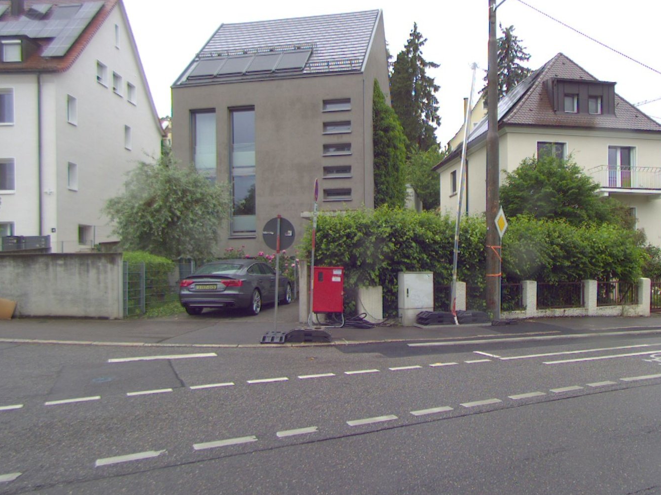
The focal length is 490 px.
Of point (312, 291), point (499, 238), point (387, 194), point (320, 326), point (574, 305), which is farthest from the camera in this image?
point (387, 194)

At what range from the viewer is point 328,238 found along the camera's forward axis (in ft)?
37.8

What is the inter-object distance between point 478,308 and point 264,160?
10.5 meters

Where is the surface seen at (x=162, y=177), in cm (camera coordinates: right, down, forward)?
(-497, -199, 1520)

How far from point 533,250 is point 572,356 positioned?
5.72 meters

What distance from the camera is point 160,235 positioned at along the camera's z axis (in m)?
15.6

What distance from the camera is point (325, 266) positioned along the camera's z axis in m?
10.7

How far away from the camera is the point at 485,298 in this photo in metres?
12.2

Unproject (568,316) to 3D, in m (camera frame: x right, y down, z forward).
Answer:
(6.72, 1.86, 13.21)

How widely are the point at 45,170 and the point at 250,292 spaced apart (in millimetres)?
15716

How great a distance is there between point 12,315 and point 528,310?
13.0 meters

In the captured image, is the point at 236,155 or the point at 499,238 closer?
the point at 499,238

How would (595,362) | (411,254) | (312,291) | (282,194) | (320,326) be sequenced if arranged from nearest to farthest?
(595,362) → (320,326) → (312,291) → (411,254) → (282,194)

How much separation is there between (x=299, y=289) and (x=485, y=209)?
16.8 ft

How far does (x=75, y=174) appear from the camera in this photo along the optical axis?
24747mm

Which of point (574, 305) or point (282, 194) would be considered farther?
point (282, 194)

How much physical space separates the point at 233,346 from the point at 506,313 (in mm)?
7717

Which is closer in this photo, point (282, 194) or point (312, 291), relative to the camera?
point (312, 291)

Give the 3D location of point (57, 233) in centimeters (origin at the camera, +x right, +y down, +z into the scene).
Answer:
(-1222, -56, 2333)

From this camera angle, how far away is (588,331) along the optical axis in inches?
412

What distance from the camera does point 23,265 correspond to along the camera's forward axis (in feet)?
40.7

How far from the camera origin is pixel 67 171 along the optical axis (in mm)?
24622

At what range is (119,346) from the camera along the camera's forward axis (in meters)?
8.27
